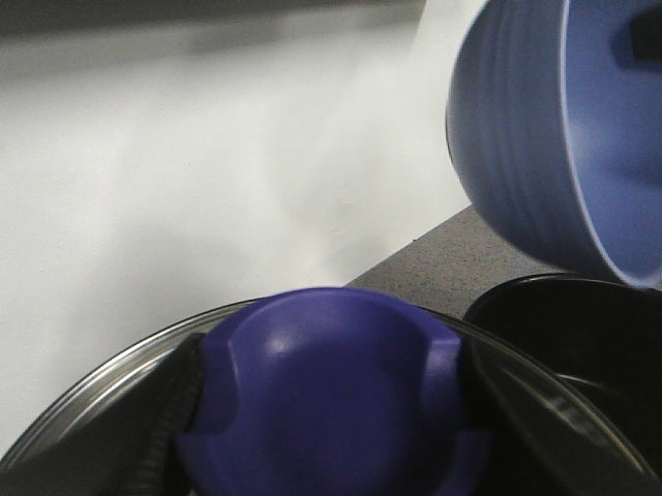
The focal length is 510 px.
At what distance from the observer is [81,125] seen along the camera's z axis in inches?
11.07

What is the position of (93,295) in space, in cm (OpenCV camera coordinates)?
(-15.2, 4.3, 32.8)

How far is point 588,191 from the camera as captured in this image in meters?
0.279

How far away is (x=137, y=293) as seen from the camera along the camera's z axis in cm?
35.1

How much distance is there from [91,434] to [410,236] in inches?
21.62

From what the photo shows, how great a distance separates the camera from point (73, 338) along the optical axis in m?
0.330

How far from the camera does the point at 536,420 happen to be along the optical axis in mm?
82

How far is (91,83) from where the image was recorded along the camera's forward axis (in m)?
0.277

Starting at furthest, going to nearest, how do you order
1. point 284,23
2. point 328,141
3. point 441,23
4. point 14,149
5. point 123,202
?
point 441,23 > point 328,141 > point 284,23 > point 123,202 > point 14,149

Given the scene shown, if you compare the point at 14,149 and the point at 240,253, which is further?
the point at 240,253

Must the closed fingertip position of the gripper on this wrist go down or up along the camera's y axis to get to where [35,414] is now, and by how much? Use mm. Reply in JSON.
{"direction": "down", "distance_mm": 90}

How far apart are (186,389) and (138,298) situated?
0.287m

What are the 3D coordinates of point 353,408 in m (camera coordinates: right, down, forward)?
(0.004, 0.034, 0.096)

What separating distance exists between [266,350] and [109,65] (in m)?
0.238

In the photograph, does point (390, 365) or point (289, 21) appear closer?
point (390, 365)

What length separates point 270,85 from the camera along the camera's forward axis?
1.191 ft

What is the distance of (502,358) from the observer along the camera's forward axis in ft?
0.334

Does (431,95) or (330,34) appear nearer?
(330,34)

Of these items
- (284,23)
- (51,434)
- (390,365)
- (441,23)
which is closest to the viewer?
(51,434)

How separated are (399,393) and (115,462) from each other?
0.050 meters

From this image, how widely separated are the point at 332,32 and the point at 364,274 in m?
0.262

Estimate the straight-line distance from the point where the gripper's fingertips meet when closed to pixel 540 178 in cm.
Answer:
12.6

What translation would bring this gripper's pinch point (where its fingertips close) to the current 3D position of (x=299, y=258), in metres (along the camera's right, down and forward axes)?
(-0.029, -0.004, 0.349)

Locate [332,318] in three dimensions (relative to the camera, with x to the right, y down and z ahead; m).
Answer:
(0.000, 0.019, 0.105)

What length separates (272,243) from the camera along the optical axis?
0.430m

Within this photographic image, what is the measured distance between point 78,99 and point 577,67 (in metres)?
0.269

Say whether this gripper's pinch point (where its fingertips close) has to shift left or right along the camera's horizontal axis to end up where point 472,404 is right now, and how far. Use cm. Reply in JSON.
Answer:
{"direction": "right", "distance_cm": 2.6}
